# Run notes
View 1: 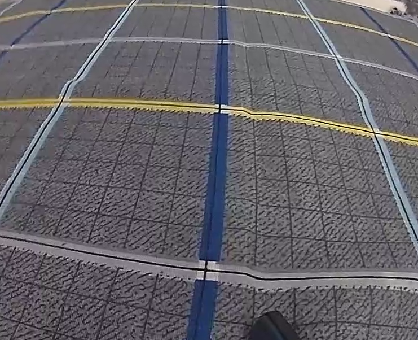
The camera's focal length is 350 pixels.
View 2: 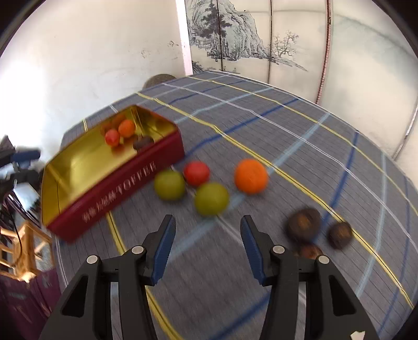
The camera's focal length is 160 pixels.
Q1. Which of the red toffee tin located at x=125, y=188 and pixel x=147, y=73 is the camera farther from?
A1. pixel x=147, y=73

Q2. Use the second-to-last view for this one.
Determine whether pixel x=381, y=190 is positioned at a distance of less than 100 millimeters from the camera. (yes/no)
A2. no

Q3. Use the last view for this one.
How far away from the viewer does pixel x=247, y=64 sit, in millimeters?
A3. 985 millimeters

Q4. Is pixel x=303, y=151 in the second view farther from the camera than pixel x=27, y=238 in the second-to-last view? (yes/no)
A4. yes

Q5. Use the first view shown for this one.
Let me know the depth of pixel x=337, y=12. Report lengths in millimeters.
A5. 403 millimeters

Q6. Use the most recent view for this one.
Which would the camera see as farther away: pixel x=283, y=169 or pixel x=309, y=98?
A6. pixel x=309, y=98

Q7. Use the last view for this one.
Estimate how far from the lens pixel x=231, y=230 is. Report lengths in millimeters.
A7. 161 millimeters

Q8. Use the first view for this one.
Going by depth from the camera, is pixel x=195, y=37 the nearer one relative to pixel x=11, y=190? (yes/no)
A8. no

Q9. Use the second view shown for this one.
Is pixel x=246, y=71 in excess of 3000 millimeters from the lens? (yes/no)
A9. no

